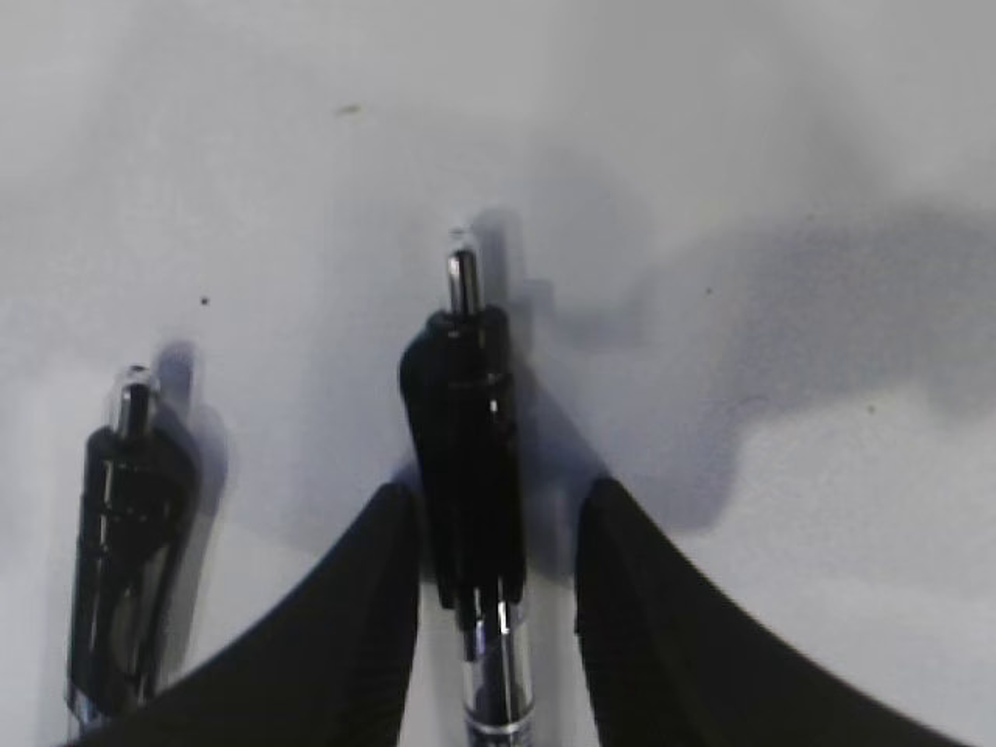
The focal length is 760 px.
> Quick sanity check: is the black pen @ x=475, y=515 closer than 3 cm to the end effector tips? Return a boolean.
True
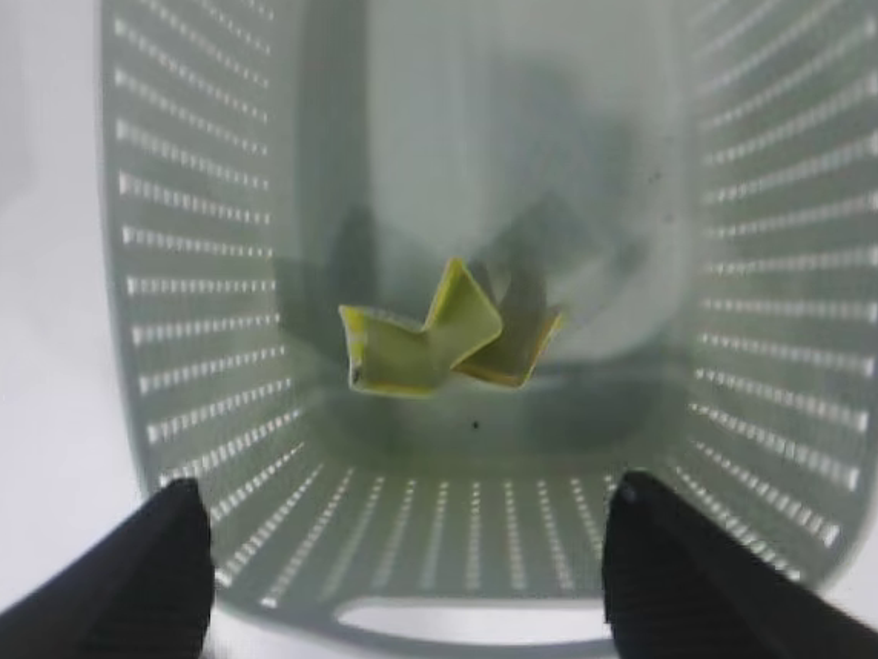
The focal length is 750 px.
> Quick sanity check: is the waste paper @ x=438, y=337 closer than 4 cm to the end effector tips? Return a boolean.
False
